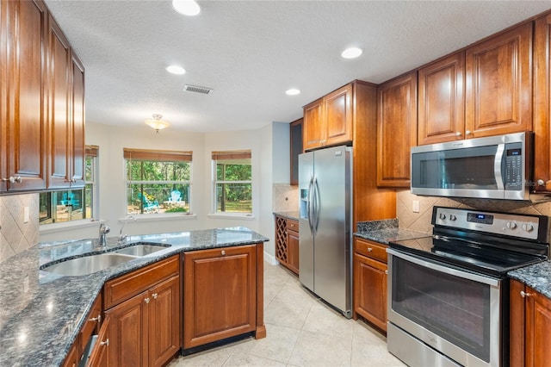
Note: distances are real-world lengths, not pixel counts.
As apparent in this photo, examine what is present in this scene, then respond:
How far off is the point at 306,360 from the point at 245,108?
9.41ft

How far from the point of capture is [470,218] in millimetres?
2092

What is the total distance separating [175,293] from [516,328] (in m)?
2.16

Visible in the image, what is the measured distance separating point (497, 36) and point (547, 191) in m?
1.07

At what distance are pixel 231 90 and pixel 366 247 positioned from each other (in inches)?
83.1

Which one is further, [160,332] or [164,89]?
[164,89]

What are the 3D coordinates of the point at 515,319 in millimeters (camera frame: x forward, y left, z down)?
(1441, -1309, 741)

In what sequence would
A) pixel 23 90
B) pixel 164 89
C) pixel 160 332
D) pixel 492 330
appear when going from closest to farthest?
1. pixel 23 90
2. pixel 492 330
3. pixel 160 332
4. pixel 164 89

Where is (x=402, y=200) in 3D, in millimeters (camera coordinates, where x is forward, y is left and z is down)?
(2824, -1359, 180)

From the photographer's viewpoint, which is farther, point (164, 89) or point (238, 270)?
point (164, 89)

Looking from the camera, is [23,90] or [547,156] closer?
[23,90]

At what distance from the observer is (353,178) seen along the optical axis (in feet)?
8.62

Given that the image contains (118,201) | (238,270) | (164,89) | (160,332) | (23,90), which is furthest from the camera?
(118,201)

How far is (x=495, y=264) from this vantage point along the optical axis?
1562 millimetres

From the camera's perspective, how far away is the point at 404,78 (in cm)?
244

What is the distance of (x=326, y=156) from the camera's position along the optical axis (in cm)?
284

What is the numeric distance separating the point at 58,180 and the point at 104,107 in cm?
232

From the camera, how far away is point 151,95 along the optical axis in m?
2.97

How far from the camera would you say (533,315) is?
135 cm

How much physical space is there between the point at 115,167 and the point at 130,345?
3.79 meters

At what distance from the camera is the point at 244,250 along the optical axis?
89.0 inches

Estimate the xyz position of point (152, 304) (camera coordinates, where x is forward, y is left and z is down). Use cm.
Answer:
(181, 84, 83)

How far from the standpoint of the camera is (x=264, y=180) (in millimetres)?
4680
